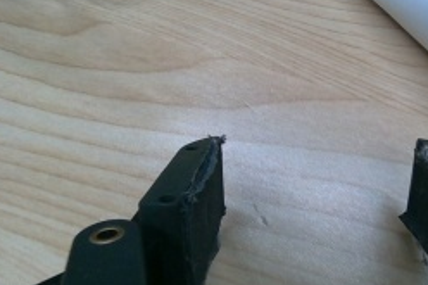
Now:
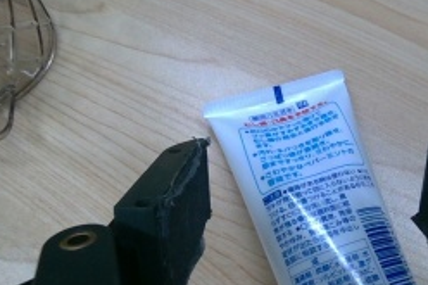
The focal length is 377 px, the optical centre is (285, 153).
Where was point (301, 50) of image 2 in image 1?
out of view
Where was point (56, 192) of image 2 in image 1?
[174, 19]
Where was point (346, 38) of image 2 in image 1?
out of view
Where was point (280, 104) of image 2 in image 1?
out of view
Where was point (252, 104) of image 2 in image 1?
out of view
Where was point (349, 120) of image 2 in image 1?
out of view
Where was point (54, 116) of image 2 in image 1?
out of view
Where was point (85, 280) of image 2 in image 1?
on the gripper
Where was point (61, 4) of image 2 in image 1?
out of view
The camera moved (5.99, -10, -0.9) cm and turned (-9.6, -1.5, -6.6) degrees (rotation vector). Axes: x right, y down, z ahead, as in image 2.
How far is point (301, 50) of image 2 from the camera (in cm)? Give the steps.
Same point in image 1: out of view, so can't triangulate
Depth by eye: about 17.6 cm
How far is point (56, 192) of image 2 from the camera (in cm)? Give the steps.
Same point in image 1: (174, 19)
Lens distortion: small
With the camera's turn undone = (174, 19) rotated by (9.6, 1.5, 6.6) degrees = (197, -69)
Shift in y = -69 - 192 = -261 px
Pixels from centre = -69 - 153 = -222 px
Depth = (focal length * move down - pixels from centre * move ahead) / shift = (377 * (-10) - (-222) * (-0.9)) / (-261) = (-3770 - 199.8) / (-261) = -3969.8 / (-261) = 15.2 cm
